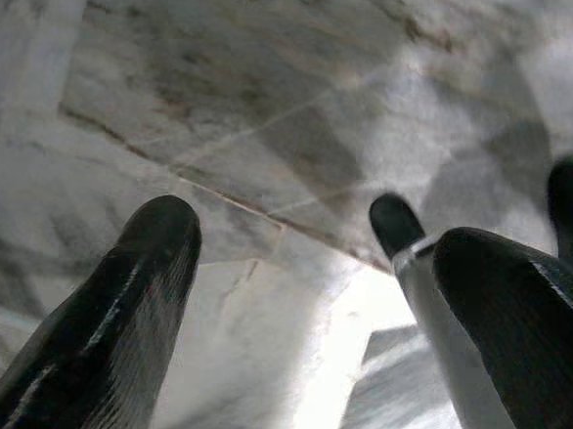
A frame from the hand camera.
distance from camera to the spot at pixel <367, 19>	0.609 m
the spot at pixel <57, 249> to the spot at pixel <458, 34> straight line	0.761 m
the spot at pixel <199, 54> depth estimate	0.639 m
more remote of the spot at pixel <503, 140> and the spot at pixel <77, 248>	the spot at pixel <77, 248>
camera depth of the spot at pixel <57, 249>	0.716 m
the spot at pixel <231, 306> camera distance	0.669 m
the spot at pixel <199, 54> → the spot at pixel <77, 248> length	0.398 m
